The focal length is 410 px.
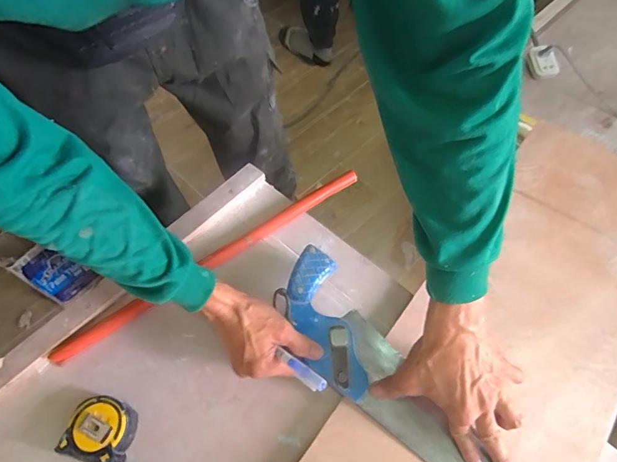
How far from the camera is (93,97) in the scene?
0.530 meters

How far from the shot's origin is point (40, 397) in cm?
47.7

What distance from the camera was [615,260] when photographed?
55.3 cm

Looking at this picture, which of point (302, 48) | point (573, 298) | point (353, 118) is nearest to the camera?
point (573, 298)

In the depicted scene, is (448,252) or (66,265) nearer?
(448,252)

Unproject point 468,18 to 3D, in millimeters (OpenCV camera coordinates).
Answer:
(98, -131, 255)

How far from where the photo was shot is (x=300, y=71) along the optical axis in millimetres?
1635

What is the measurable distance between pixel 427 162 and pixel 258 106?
45.2 cm

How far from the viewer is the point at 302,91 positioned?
1.559 metres

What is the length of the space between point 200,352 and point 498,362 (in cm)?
33.7

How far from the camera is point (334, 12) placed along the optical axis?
57.70 inches

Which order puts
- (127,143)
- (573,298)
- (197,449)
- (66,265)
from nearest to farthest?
(197,449), (573,298), (127,143), (66,265)

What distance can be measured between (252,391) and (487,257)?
304mm

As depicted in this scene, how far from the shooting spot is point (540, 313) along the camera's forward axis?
1.698ft

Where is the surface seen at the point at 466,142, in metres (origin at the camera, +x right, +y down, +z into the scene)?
(0.116, -0.065, 0.304)

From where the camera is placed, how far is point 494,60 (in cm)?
27.8

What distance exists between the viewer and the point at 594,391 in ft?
1.524

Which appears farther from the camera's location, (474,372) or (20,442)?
(20,442)

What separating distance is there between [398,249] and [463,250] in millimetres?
880

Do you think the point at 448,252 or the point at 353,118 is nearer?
the point at 448,252

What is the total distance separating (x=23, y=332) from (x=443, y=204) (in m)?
1.188

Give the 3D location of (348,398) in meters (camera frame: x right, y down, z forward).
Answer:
(0.046, 0.190, 0.464)

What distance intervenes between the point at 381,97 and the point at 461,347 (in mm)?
236
